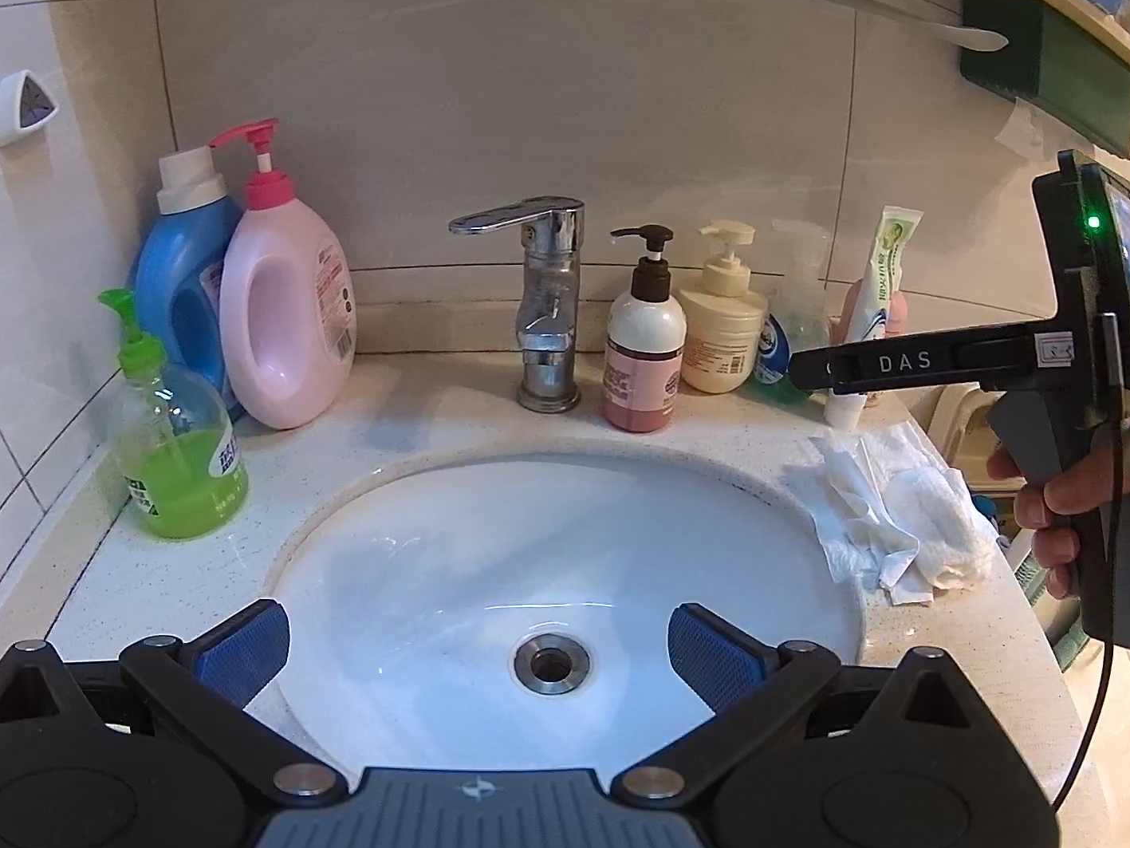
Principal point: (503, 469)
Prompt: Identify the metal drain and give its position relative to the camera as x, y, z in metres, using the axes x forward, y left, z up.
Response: 0.476, -0.058, -0.167

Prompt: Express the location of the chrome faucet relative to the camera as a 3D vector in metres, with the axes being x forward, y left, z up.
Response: 0.378, -0.047, 0.164

